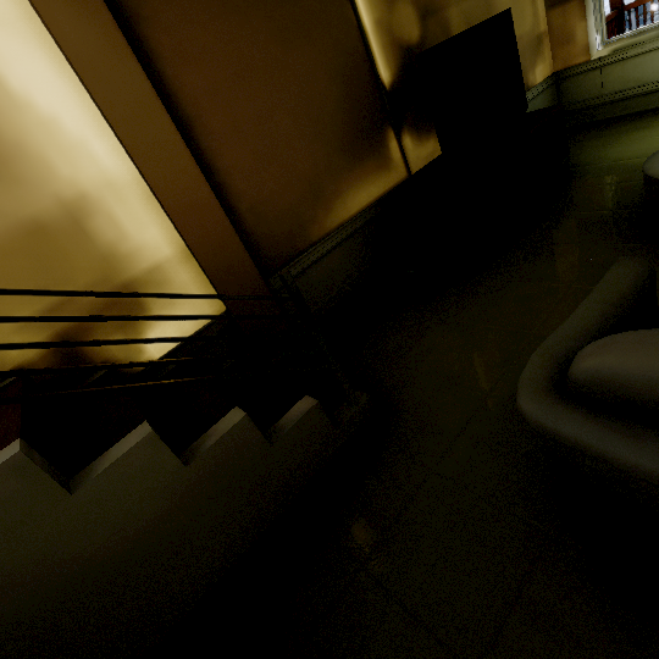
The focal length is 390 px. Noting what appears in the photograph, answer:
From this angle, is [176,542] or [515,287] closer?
[176,542]

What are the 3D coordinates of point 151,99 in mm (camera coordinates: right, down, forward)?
(-948, -1233, 2030)

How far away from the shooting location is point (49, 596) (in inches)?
50.9

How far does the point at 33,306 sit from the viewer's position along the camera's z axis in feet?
6.34

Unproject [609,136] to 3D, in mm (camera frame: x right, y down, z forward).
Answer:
(3007, -2085, 4067)

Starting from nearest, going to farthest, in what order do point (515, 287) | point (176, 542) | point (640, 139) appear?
point (176, 542) → point (515, 287) → point (640, 139)

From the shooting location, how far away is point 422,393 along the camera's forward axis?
220 centimetres

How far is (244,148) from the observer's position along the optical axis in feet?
7.96

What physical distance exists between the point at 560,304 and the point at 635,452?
1764 mm

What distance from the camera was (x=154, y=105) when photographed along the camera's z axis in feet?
6.70

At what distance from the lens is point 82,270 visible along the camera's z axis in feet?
6.65

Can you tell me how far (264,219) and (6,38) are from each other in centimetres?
146

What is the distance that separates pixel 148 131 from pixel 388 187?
1886 millimetres

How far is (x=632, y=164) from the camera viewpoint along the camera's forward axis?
3.34 metres

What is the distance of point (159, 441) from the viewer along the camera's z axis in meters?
1.42

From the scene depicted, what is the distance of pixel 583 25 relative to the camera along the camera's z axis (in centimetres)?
408

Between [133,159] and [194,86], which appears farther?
[194,86]

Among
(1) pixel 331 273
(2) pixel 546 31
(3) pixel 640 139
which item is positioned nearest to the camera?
(1) pixel 331 273

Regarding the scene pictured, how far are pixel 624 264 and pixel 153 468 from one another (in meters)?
1.78

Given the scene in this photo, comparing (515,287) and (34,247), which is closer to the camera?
(34,247)

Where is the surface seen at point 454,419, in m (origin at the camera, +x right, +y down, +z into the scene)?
(0.62, 0.44, 1.97)

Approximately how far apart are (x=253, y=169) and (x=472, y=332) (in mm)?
1748

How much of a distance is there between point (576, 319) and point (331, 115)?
7.65 ft
